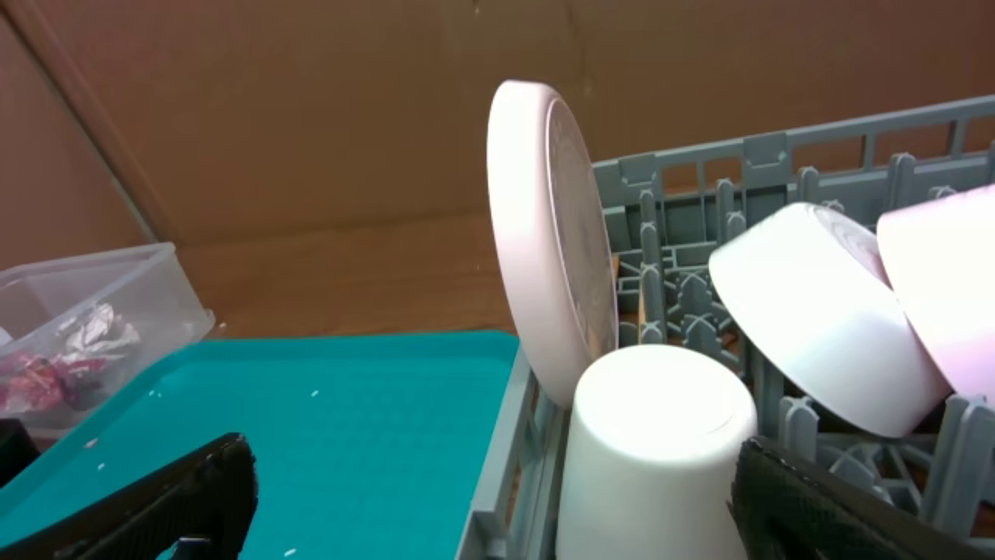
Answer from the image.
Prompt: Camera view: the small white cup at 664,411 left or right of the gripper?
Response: right

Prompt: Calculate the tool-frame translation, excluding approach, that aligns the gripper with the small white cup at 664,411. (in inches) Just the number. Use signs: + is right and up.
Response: [2.0, -1.1]

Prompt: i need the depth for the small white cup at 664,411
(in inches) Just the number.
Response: 6.0

